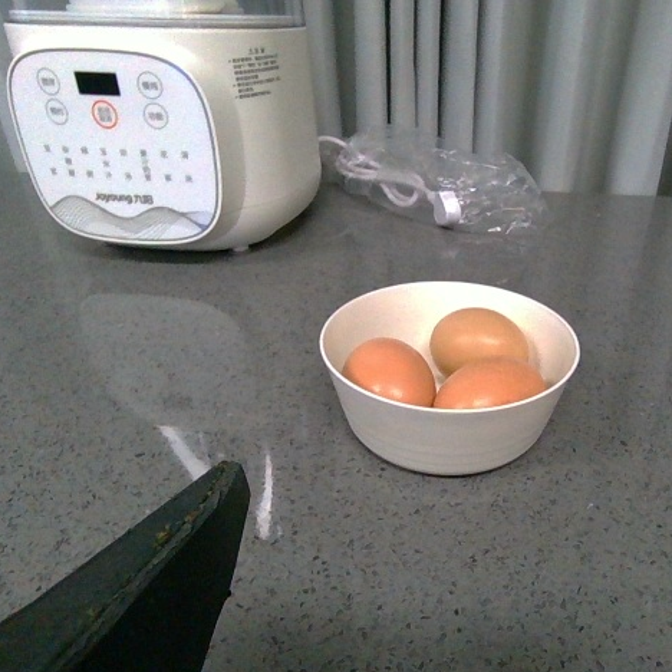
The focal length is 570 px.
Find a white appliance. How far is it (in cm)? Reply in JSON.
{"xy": [165, 122], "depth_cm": 39.1}
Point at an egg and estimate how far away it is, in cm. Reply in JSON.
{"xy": [385, 366], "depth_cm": 25.6}
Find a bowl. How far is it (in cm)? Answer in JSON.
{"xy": [424, 438], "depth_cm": 23.3}
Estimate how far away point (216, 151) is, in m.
0.401
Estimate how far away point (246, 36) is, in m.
0.396
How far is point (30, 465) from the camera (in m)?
0.255
